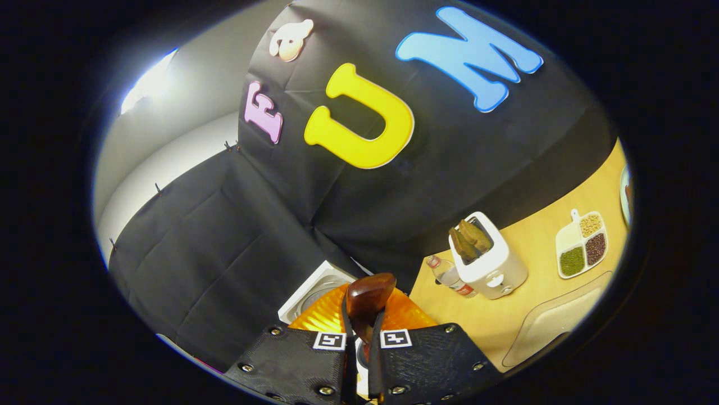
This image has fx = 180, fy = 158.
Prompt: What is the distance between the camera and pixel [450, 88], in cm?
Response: 26.1 centimetres

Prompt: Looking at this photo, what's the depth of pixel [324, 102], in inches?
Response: 16.5 inches

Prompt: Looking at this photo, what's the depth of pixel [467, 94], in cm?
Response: 25.2 centimetres

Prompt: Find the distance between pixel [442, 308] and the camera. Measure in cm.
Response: 40.1 centimetres

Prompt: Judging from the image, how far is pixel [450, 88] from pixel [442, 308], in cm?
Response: 63.0 centimetres

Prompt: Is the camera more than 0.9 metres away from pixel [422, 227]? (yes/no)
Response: No

